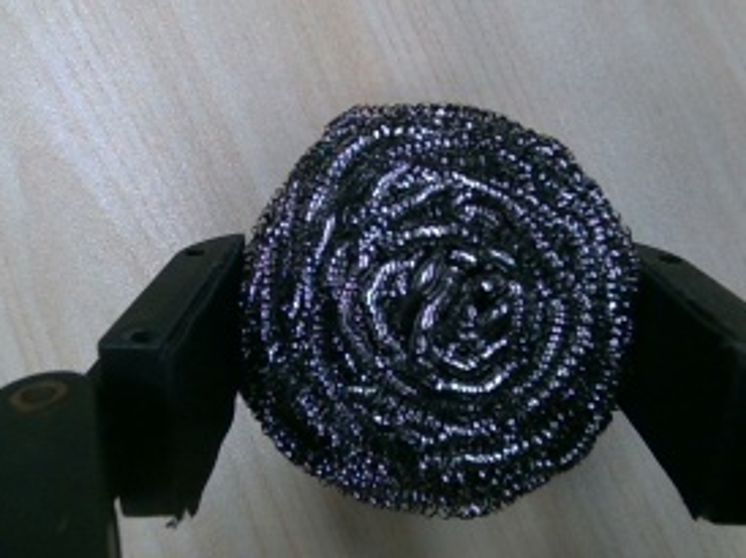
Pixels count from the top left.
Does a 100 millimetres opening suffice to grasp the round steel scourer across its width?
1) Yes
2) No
1) Yes
